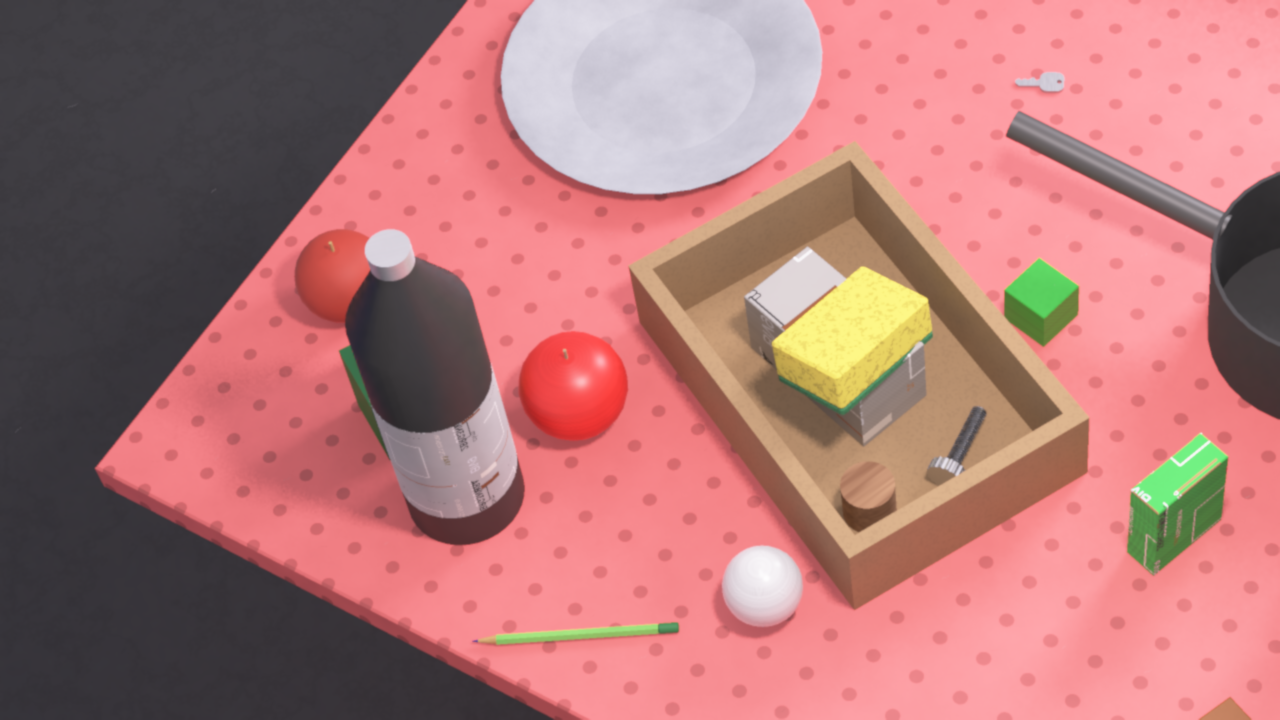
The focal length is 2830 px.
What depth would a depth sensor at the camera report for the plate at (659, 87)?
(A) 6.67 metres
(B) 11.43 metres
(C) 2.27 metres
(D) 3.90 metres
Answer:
C
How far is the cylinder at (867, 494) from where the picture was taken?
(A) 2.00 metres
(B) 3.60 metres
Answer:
A
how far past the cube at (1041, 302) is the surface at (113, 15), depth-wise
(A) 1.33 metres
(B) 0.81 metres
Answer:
A
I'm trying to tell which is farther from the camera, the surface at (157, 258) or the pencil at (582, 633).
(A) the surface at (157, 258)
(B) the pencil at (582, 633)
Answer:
A
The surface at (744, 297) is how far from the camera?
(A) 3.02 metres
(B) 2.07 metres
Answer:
B
